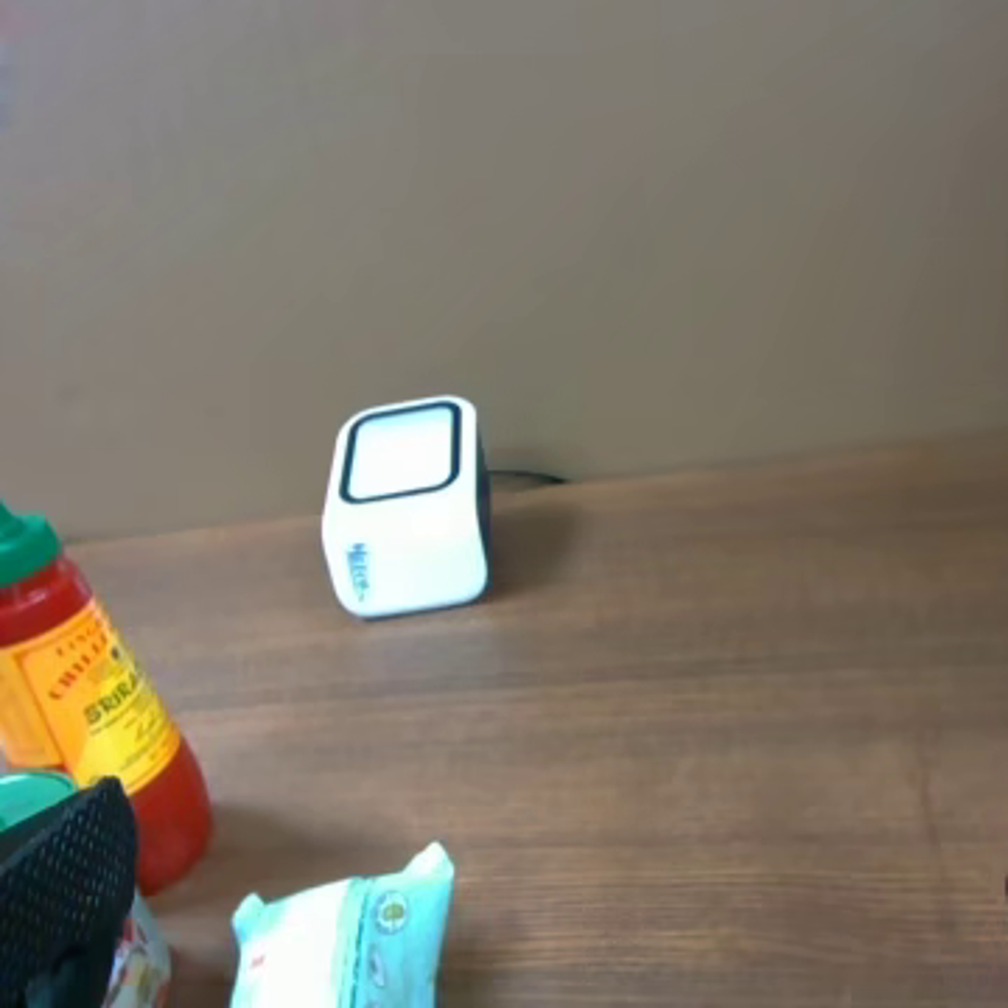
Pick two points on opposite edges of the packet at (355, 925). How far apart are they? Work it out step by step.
True size ≈ 6.8 cm
Edges: (233, 925), (443, 925)
Size in the image = 443 − 233 = 210 px
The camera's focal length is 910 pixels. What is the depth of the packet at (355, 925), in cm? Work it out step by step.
Distance = focal length × true size / size in the image = 910 × 6.8 / 210 = 29.5 cm
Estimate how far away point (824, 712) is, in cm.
38.3
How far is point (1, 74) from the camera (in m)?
0.559
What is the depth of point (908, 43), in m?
0.495
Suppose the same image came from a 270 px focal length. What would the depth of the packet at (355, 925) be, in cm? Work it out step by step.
Distance = focal length × true size / size in the image = 270 × 6.8 / 210 = 8.7 cm
